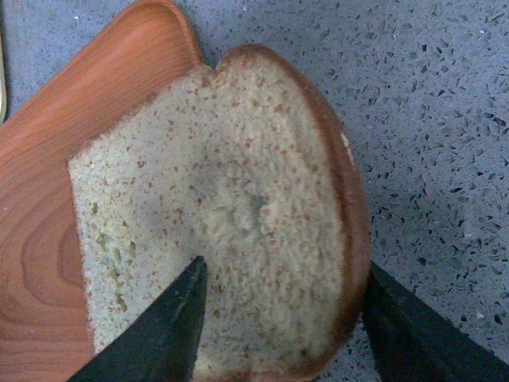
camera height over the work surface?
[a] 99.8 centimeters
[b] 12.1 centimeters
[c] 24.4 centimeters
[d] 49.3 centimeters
b
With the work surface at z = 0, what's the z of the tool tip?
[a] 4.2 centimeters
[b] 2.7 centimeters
b
